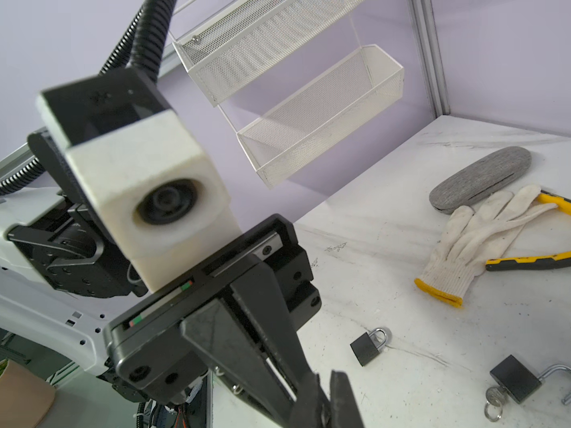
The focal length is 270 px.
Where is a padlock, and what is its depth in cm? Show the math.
Pixel: (366, 346)
Endpoints: (355, 356), (387, 332)
Apparent span = sqrt((387 - 355)^2 + (356 - 332)^2) = 40 px
True span: about 5.2 cm
Distance = focal length * true span / apparent span = 270 * 5.2 / 40 = 35.1 cm
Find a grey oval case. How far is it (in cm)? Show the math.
Pixel: (502, 166)
Endpoints: (472, 164), (490, 194)
Apparent span = sqrt((490 - 472)^2 + (194 - 164)^2) = 35 px
True span: about 5.6 cm
Distance = focal length * true span / apparent span = 270 * 5.6 / 35 = 43.2 cm
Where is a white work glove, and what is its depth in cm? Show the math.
Pixel: (478, 236)
Endpoints: (425, 292), (528, 185)
Apparent span = sqrt((528 - 425)^2 + (292 - 185)^2) = 149 px
True span: about 21.3 cm
Distance = focal length * true span / apparent span = 270 * 21.3 / 149 = 38.6 cm
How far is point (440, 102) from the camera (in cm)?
70.2
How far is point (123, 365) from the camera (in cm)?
11.1
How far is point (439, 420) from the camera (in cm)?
27.5
